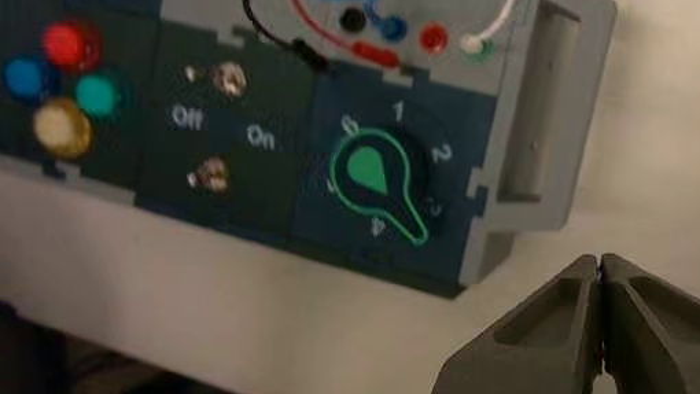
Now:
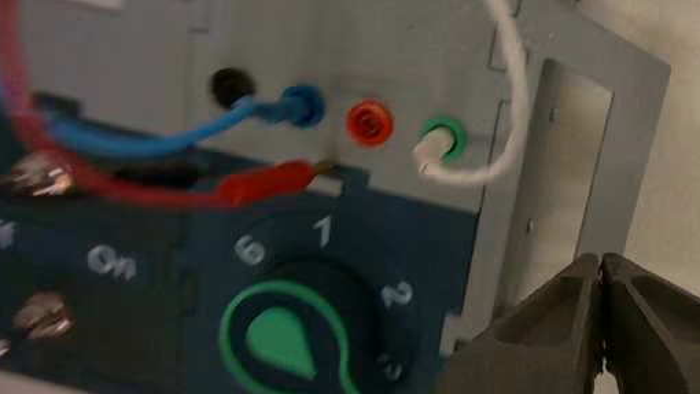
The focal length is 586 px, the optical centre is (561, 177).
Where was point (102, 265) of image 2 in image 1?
[254, 138]
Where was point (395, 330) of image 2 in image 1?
[439, 178]
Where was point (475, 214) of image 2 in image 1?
[495, 97]
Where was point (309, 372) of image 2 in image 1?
[383, 190]
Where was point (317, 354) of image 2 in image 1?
[389, 178]
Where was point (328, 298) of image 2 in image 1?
[400, 141]
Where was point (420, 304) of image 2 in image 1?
[456, 160]
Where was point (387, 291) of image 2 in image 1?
[435, 151]
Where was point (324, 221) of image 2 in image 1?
[399, 104]
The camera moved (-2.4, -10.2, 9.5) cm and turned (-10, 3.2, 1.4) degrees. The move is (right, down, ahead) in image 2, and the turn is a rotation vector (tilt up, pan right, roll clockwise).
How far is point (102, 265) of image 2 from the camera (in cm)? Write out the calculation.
In image 1: (254, 138)
Lens distortion: small
With the camera's turn undone = (254, 138) rotated by (10, -3.2, -1.4) degrees = (200, 38)
Disparity in y = 38 − 265 = -227 px
Pixels from centre = 38 − 177 = -139 px
Depth = (focal length × move down − pixels from centre × move ahead) ÷ disparity = (586 × (-10.2) − (-139) × 9.5) ÷ (-227) = (-5977.2 − (-1320.5)) ÷ (-227) = -4656.7 ÷ (-227) = 20.5 cm
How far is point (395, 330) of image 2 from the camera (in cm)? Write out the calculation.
In image 1: (439, 178)
Lens distortion: small
With the camera's turn undone = (439, 178) rotated by (10, -3.2, -1.4) degrees = (401, 78)
Disparity in y = 78 − 330 = -252 px
Pixels from centre = 78 − 177 = -99 px
Depth = (focal length × move down − pixels from centre × move ahead) ÷ disparity = (586 × (-10.2) − (-99) × 9.5) ÷ (-252) = (-5977.2 − (-940.5)) ÷ (-252) = -5036.7 ÷ (-252) = 20.0 cm
